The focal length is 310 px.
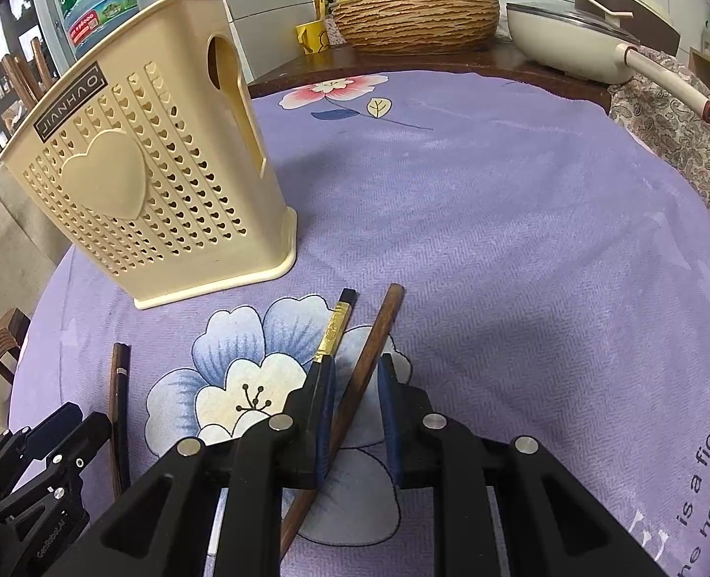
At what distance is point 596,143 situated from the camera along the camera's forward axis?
0.179 m

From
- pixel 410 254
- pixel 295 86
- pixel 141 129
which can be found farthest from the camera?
pixel 295 86

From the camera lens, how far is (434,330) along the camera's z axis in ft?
0.435

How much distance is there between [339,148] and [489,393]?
0.739ft

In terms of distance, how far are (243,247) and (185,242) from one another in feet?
0.109

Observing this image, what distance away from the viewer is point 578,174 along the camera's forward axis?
0.536 ft

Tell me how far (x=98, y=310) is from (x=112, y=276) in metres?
0.073

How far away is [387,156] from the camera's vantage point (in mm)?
224

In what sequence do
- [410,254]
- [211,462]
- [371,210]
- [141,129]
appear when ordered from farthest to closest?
[371,210] > [410,254] > [141,129] > [211,462]

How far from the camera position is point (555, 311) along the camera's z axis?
0.119 m

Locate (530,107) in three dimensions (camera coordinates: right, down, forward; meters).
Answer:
(0.191, -0.196, 0.246)

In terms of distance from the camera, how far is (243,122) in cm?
13.1

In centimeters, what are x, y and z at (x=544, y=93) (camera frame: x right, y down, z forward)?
(24.0, -24.5, 27.1)

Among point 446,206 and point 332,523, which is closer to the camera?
point 332,523

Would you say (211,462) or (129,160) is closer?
(211,462)

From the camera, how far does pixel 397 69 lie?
0.445m

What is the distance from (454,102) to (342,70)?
0.330m

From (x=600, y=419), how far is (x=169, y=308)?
0.245 m

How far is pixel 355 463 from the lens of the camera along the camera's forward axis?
10.7 centimetres

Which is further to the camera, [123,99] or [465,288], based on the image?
[465,288]

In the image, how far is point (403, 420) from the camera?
78 mm

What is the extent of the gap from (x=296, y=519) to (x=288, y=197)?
203 mm

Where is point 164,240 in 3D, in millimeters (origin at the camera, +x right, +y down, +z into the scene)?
(-102, -26, 140)
